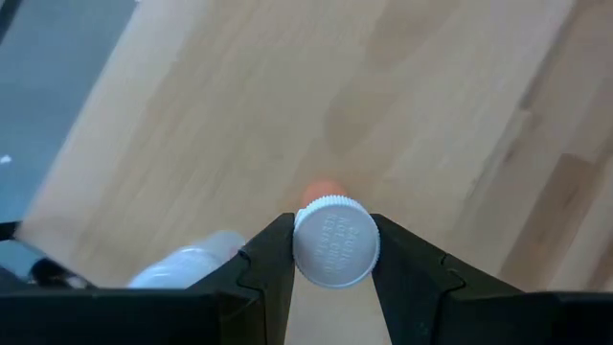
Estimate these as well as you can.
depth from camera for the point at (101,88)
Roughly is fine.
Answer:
16 cm
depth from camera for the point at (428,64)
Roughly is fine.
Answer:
15 cm
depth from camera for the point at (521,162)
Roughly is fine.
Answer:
29 cm
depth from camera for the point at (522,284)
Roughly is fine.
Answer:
29 cm
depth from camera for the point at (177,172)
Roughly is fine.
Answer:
16 cm
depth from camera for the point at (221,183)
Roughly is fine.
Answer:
16 cm
